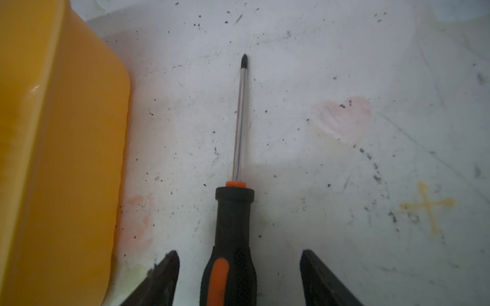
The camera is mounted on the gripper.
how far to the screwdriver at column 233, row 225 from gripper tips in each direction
left 3 millimetres, then up 13 millimetres, then forward 9 millimetres

